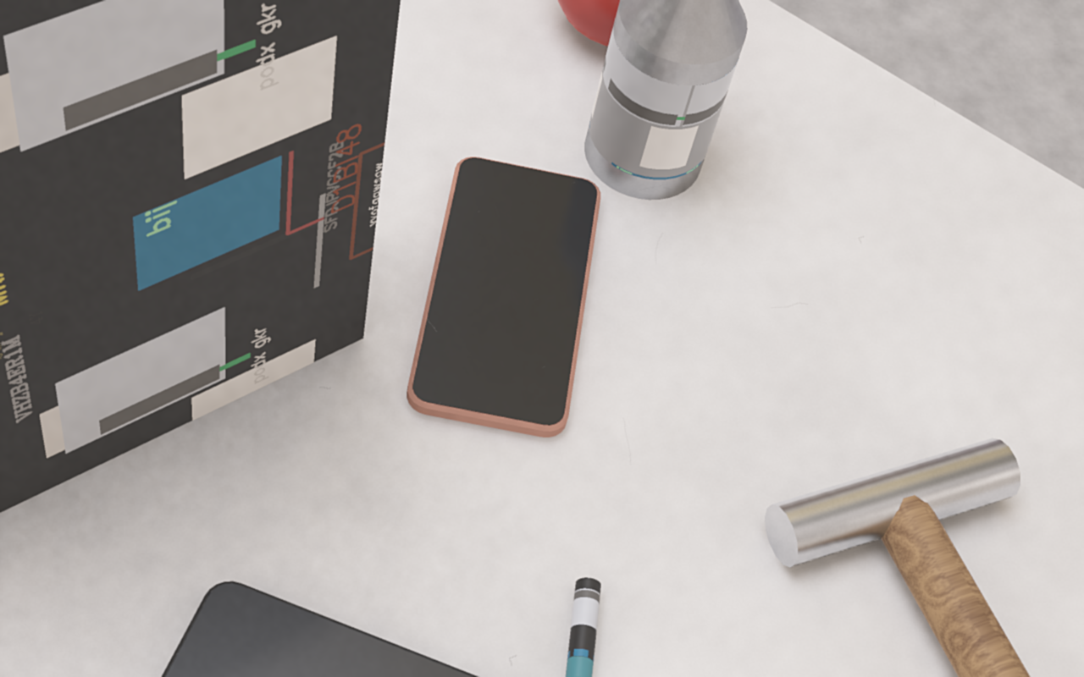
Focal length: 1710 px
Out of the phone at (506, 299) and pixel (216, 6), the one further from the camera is the phone at (506, 299).
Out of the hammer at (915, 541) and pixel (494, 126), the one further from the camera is pixel (494, 126).
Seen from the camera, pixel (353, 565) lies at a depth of 68.6 cm.
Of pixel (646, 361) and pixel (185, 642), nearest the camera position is pixel (185, 642).
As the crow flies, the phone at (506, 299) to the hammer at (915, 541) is 20.6 cm.
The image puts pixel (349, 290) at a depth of 71.1 cm.
